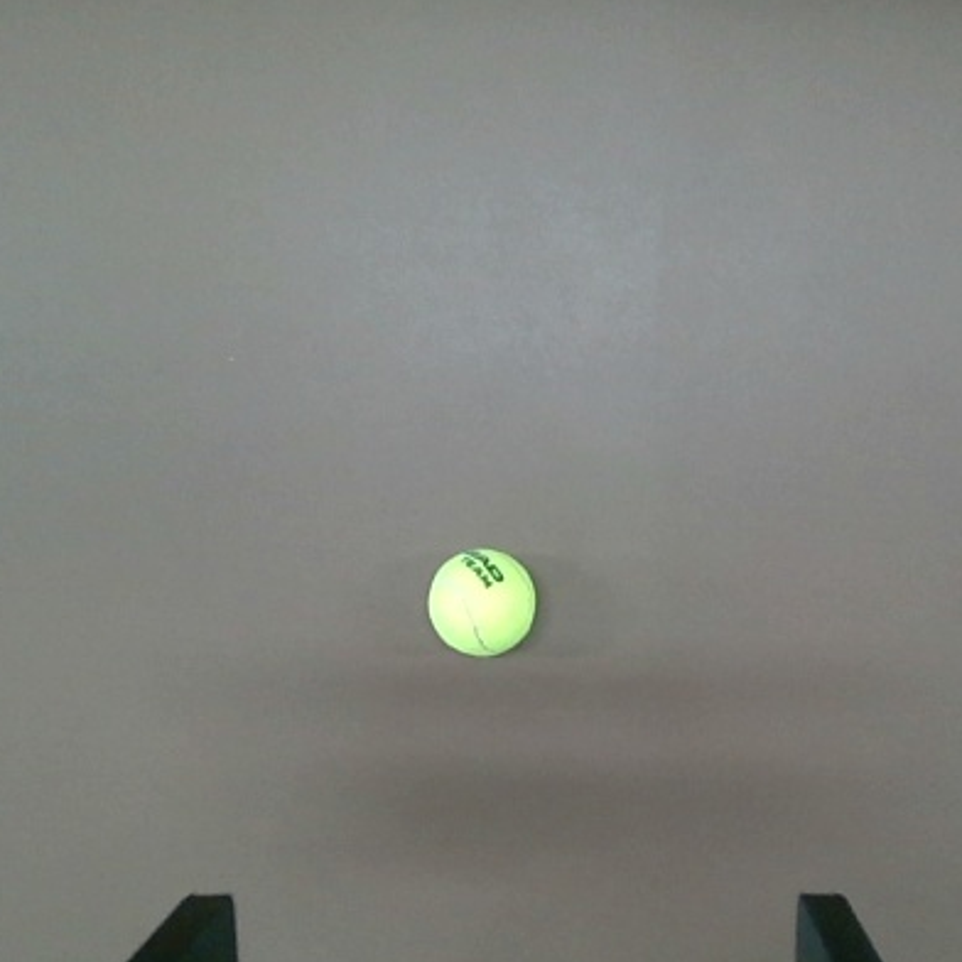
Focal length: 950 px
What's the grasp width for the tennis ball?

Somewhere near 6.5 centimetres.

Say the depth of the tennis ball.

About 56.4 centimetres.

